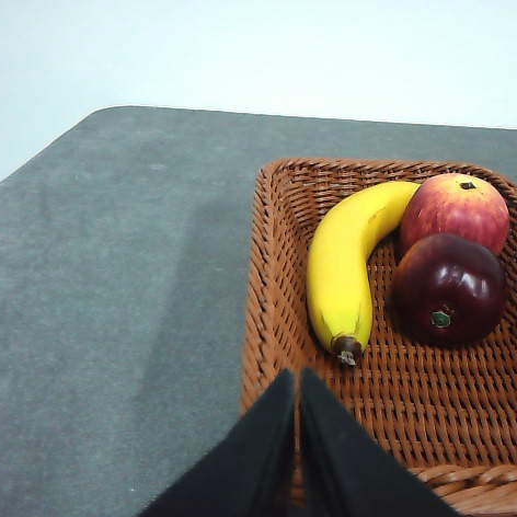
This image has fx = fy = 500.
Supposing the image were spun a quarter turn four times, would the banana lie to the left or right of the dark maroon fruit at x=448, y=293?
Left
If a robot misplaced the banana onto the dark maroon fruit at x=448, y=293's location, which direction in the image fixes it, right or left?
Left
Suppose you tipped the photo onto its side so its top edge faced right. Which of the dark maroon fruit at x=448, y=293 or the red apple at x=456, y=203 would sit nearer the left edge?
The dark maroon fruit
